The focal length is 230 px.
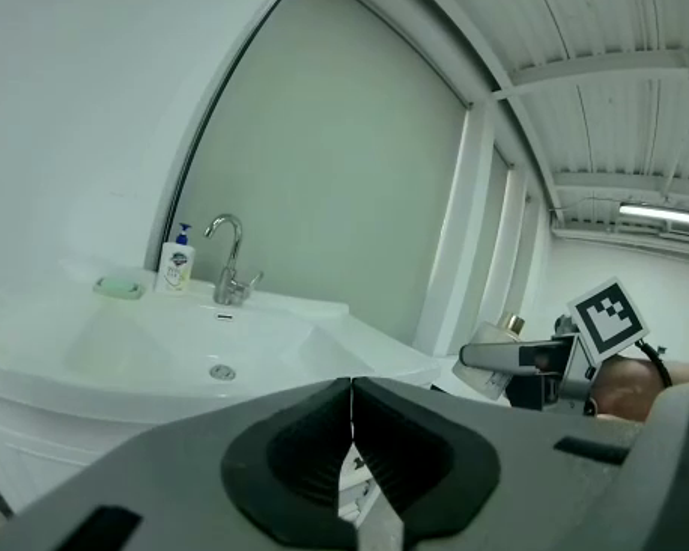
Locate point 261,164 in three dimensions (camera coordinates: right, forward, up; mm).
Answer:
(-313, 770, 413)

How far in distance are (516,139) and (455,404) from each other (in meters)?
2.639

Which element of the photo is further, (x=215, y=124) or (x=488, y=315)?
(x=488, y=315)

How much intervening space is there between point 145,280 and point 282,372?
0.453 metres

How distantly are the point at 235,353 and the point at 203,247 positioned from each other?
1.268 ft

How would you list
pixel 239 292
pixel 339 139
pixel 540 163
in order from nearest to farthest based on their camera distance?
pixel 239 292, pixel 339 139, pixel 540 163

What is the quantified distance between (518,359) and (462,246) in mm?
1365

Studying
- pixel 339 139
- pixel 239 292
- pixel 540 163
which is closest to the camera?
pixel 239 292

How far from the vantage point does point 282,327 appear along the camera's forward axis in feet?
2.232

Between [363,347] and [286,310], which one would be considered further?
[286,310]

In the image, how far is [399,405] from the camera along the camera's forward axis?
0.079 metres

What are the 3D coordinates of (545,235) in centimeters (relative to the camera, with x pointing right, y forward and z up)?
(296.1, 267.6, 57.0)

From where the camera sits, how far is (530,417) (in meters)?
0.058

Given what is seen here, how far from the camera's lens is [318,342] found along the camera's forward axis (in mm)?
701

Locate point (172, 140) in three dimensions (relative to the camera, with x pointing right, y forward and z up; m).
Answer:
(-0.479, 0.484, 0.371)

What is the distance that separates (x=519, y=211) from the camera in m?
1.912

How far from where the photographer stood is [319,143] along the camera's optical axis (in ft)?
2.885

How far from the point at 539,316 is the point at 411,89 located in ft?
12.492

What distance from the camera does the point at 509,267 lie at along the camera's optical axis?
192.6 centimetres

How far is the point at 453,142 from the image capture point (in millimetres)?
1406

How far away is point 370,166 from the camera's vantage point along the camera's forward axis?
41.27 inches

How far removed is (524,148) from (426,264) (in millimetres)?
1854

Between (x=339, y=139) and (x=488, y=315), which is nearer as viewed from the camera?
(x=339, y=139)
